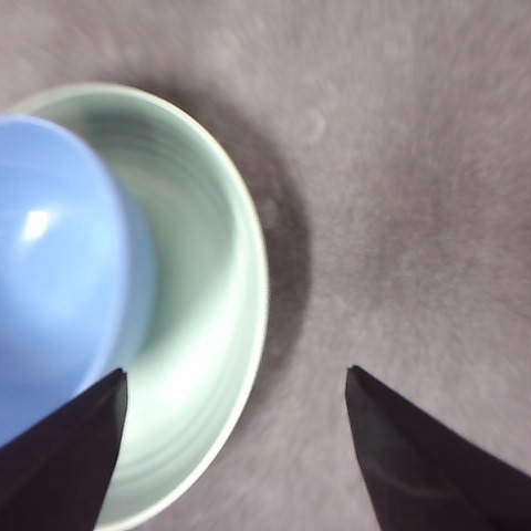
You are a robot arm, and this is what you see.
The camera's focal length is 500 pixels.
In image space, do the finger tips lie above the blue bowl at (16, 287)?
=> no
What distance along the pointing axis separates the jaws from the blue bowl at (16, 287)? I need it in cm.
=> 13.7
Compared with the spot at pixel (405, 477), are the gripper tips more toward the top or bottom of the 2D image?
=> top
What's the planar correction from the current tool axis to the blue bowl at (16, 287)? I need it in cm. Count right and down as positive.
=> [-11.5, 3.4]
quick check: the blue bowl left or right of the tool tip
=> left
